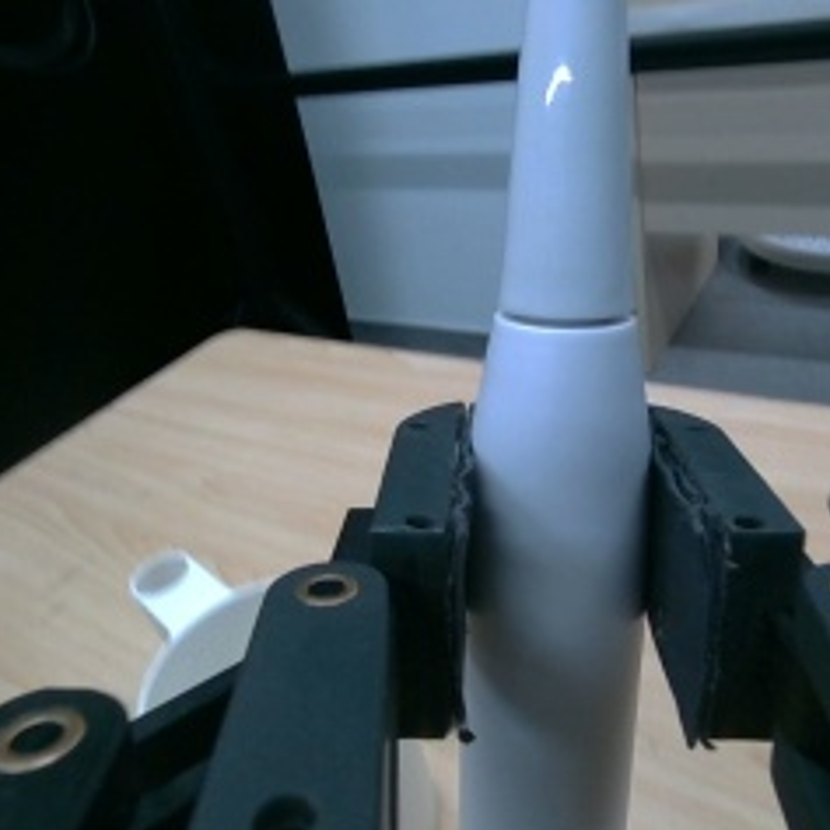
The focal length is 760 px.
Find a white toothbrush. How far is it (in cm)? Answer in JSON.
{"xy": [555, 527], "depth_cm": 8.9}
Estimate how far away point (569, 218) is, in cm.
8.3
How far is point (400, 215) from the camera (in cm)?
157.0
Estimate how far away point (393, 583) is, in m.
0.07
